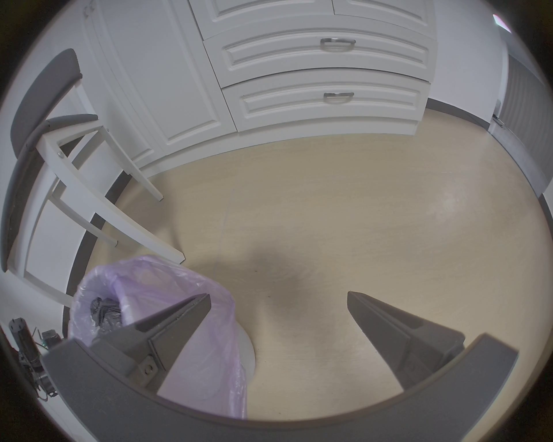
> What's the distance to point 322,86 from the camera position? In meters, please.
Roughly 0.385 meters
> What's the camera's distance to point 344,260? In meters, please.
Roughly 0.287 meters
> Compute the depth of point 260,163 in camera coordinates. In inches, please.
Roughly 20.6 inches
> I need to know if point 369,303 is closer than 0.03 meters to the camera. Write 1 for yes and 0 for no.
0
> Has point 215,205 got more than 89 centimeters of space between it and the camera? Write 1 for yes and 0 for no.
0
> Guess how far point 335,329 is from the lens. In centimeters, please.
Roughly 22.2 centimeters
